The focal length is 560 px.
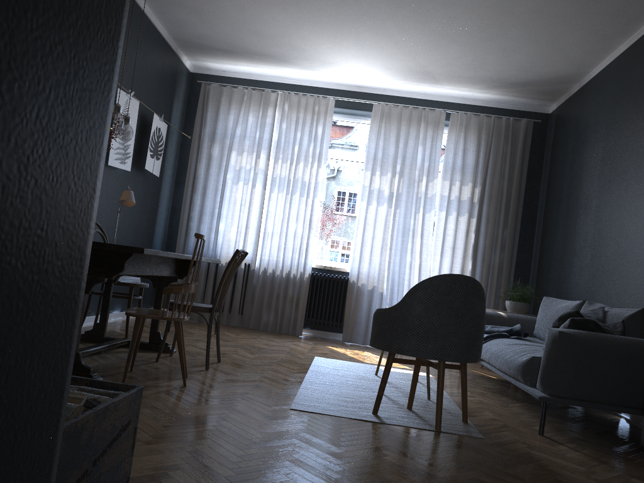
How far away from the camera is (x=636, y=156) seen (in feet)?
14.0

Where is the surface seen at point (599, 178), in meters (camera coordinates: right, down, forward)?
(2.43, -0.63, 4.89)

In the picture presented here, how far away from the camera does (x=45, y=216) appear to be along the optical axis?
842 mm

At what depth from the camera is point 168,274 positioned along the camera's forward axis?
3.89 metres

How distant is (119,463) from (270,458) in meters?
0.74

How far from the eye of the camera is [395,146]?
21.0 feet

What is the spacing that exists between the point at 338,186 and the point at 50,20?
19.9 feet

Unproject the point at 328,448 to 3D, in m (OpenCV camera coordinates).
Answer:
(0.03, 0.82, 2.31)

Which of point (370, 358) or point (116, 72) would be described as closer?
point (116, 72)

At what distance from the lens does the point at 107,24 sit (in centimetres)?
95

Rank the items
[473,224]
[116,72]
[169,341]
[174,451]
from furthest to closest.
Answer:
1. [473,224]
2. [169,341]
3. [174,451]
4. [116,72]

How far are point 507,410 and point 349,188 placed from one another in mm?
3731

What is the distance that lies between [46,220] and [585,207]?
5.12 m

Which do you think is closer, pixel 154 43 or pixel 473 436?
pixel 473 436

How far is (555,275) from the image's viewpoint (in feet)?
18.6

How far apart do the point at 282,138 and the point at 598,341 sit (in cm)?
437

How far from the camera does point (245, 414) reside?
267 centimetres

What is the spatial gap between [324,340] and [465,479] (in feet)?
13.6

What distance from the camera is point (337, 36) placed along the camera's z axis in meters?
5.34

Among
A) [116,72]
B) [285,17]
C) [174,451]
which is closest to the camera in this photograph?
[116,72]

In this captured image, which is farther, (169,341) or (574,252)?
(574,252)

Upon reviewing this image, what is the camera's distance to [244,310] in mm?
6397

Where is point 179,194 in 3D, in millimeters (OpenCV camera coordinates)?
(-1709, -677, 6690)
